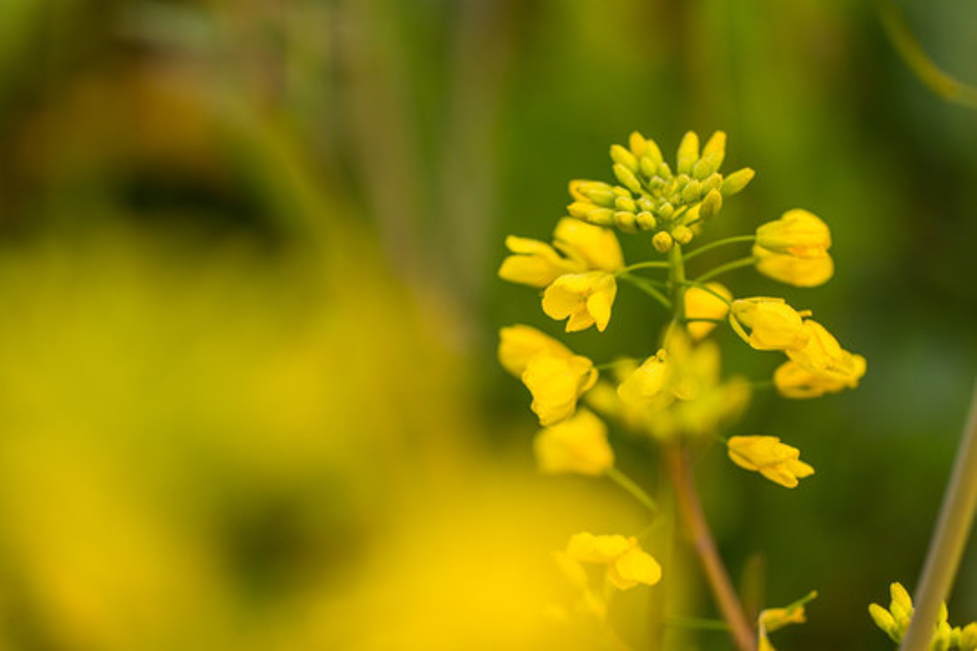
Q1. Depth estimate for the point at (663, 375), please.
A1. Close to 7.4 inches.

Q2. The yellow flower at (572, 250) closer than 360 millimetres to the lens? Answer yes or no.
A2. Yes

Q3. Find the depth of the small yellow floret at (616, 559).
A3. Close to 7.6 inches.

